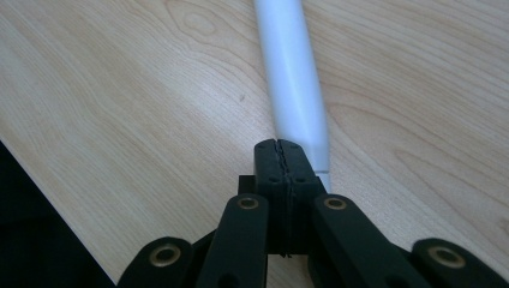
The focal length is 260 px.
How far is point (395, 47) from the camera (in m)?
0.140
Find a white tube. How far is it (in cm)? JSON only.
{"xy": [291, 69], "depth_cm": 12.8}
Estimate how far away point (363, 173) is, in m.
0.123
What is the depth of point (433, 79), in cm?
13.2
